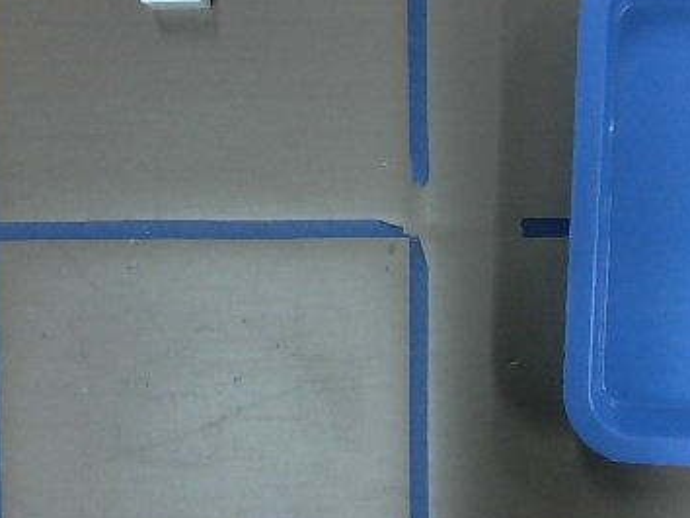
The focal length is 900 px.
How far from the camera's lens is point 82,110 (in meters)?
0.508

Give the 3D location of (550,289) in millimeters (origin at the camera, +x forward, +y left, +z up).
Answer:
(486, -112, -17)

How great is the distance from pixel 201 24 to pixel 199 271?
0.443ft

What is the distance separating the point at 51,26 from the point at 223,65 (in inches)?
3.79

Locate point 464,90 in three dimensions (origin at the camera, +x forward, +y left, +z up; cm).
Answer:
(48.2, -6.5, 9.1)

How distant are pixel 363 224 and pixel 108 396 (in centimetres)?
17.2

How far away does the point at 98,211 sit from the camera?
20.15 inches

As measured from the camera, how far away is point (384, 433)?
504 millimetres

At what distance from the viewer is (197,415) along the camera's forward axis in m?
0.515

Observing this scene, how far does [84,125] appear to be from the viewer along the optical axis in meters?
0.508

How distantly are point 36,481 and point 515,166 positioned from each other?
1.054 ft

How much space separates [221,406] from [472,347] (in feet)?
0.471

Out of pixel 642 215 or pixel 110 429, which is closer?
pixel 642 215

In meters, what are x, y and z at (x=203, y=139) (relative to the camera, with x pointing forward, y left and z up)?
(0.502, 0.077, 0.066)

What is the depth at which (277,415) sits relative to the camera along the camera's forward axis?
51.0cm

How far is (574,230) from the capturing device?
1.478 ft

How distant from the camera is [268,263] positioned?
1.651 feet

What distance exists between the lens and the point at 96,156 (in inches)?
20.04

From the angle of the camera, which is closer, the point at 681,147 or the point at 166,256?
the point at 681,147

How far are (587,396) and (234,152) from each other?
0.229 meters
